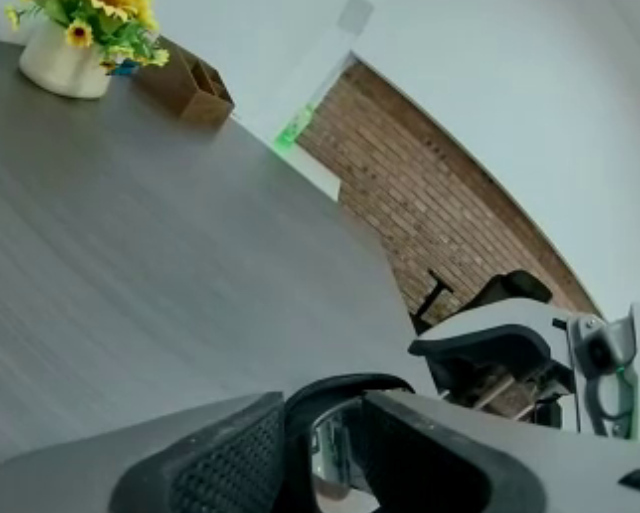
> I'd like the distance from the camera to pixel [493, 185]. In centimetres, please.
189.2cm
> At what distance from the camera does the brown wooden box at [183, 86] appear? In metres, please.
0.528m
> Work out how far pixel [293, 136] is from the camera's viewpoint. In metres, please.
1.069m
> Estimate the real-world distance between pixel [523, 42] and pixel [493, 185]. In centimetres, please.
96.0cm
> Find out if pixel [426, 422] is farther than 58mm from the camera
Yes
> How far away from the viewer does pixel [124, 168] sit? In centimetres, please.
27.8cm
